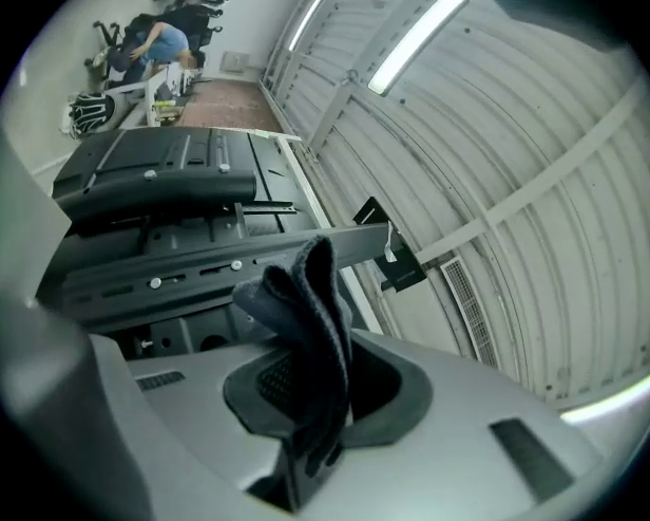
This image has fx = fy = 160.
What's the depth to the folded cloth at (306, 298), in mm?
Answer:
Roughly 72 mm from the viewpoint.
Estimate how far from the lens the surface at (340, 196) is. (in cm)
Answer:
199.9 cm from the camera.
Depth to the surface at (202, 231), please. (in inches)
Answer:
The camera is 6.6 in from the surface at (202, 231).
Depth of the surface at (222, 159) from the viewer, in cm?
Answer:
Close to 23.6 cm.
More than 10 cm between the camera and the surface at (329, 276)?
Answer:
nope
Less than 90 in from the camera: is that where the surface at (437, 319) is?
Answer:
yep
